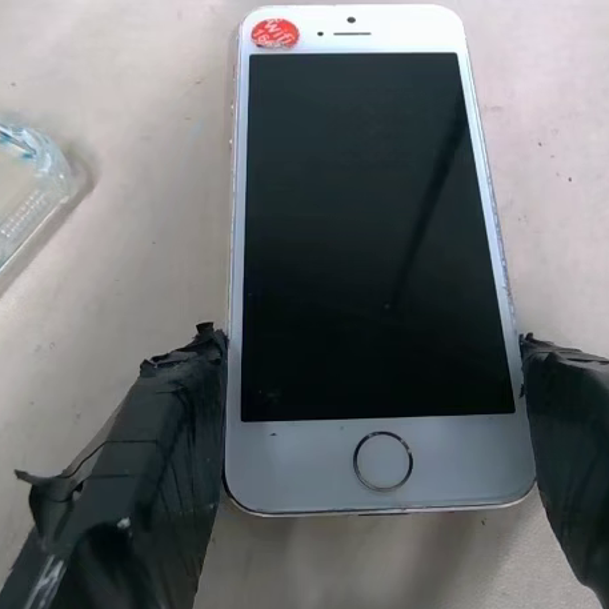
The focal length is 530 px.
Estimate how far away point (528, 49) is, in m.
0.13
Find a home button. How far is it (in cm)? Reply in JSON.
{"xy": [381, 456], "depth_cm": 9.1}
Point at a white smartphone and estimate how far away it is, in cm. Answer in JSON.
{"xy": [375, 373], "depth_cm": 9.7}
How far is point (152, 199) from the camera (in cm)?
11.6
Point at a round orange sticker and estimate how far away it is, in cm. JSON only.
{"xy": [277, 32], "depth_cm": 13.1}
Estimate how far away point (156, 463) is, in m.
0.06
